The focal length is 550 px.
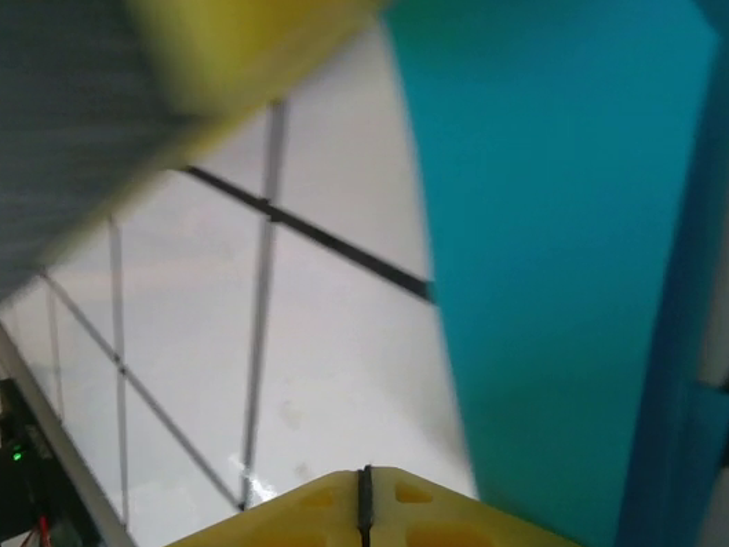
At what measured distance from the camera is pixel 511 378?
86 millimetres

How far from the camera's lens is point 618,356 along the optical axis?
0.239 ft

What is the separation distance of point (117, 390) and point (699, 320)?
0.237 meters

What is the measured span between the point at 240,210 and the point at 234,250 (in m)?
0.012

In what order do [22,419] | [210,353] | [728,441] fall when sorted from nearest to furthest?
[728,441]
[210,353]
[22,419]

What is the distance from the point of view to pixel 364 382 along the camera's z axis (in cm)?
11.7

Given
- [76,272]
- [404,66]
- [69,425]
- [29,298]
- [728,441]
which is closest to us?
[728,441]

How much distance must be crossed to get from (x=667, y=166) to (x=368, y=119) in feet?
0.180

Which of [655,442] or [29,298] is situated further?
[29,298]

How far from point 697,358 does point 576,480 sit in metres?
0.025

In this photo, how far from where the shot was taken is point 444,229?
0.092 meters

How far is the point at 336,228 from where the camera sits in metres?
0.116

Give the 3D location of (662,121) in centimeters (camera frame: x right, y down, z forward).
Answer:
(3.5, -1.8, 6.6)

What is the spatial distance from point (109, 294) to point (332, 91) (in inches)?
6.39

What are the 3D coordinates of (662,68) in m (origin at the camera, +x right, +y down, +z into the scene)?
(0.035, -0.024, 0.065)

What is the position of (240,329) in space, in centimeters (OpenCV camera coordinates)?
(-3.5, 1.6, 15.2)

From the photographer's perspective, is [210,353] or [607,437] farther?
[210,353]

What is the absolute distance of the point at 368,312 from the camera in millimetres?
113

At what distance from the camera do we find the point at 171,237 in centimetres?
17.4

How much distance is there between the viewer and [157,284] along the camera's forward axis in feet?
0.620

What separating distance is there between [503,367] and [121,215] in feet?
0.546

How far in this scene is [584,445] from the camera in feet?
0.257

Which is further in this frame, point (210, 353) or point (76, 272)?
point (76, 272)
